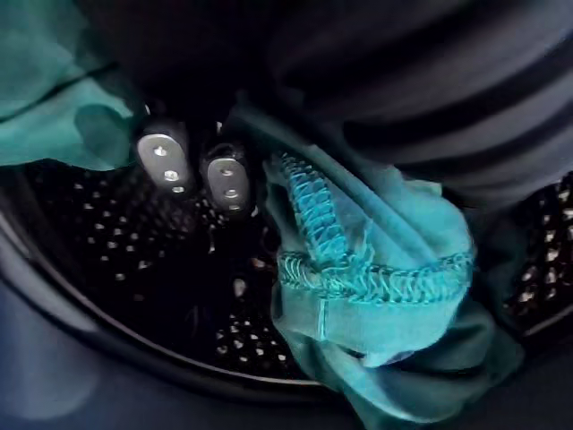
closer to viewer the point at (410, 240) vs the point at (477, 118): the point at (477, 118)
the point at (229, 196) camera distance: 0.106 m
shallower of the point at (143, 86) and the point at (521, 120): the point at (521, 120)
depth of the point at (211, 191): 0.103 m
